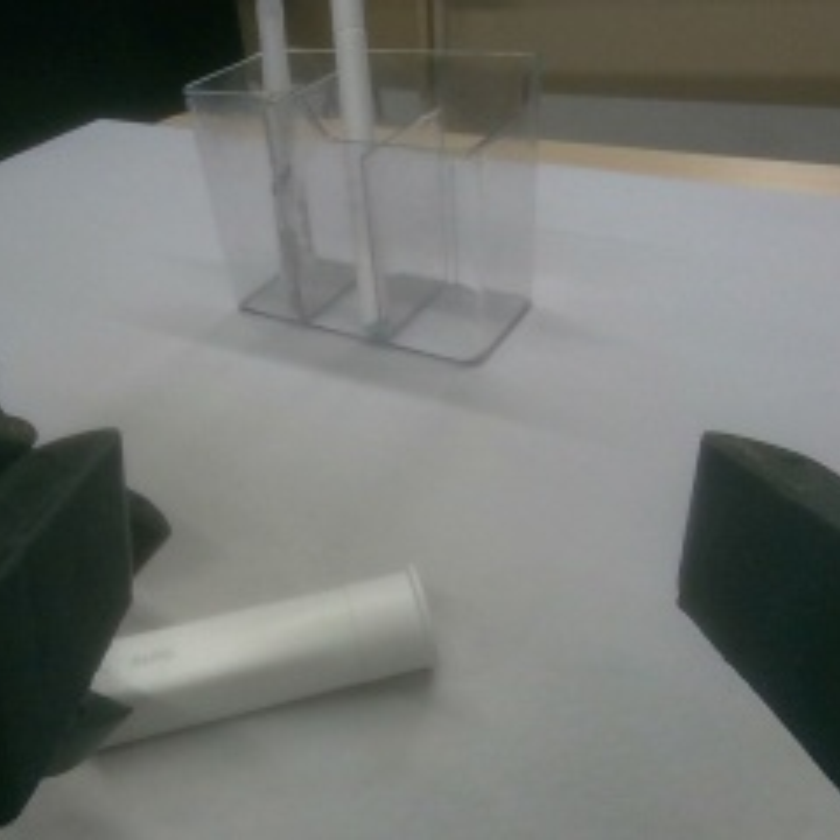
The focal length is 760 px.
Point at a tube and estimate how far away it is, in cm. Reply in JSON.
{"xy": [278, 649], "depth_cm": 18.1}
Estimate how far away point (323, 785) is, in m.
0.176
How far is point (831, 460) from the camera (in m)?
0.236
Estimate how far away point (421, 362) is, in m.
0.308
